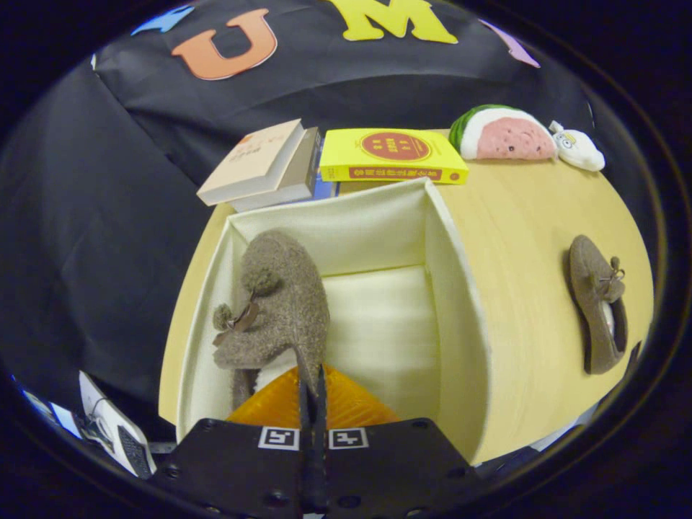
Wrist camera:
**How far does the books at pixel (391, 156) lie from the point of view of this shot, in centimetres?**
Estimated at 37.4 cm.

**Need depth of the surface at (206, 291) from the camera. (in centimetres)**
It's about 15.8 cm away.

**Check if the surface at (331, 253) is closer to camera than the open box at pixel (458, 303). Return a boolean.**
False

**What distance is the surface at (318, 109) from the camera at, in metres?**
Approximately 0.560 m.

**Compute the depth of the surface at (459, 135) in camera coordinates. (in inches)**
Approximately 14.9 in.

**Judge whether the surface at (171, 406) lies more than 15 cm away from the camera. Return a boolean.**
True

